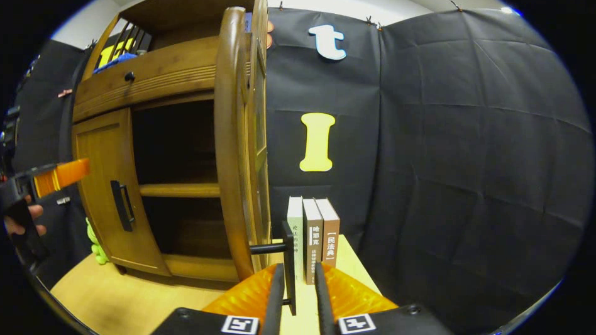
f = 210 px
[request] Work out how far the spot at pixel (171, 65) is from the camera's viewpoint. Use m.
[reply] Around 0.310 m.
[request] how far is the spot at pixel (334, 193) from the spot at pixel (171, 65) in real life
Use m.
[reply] My estimate is 0.967 m.
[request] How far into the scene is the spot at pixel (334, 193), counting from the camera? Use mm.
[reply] 1056 mm.
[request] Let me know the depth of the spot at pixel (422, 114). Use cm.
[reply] 78.3 cm.
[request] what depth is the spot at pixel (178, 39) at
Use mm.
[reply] The camera is 572 mm from the spot at pixel (178, 39).
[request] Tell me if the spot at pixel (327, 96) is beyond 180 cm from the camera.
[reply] Nope
